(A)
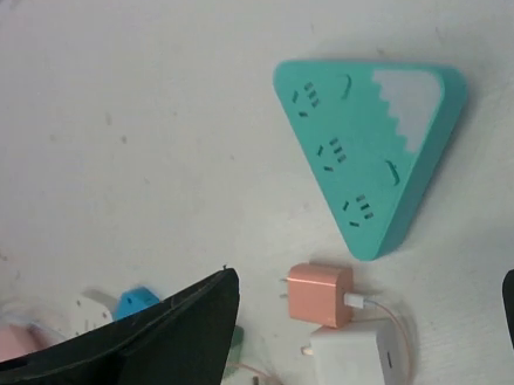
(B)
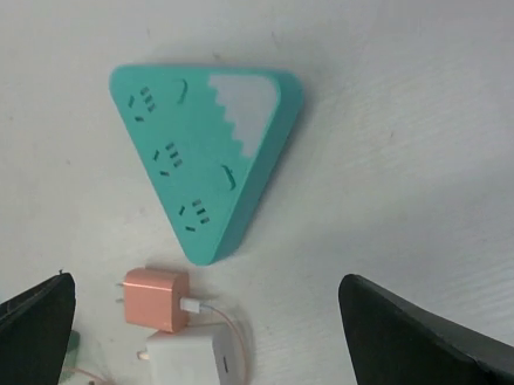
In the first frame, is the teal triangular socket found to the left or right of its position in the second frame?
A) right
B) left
A
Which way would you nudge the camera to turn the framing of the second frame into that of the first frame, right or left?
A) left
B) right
A
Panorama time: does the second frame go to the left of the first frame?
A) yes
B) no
B
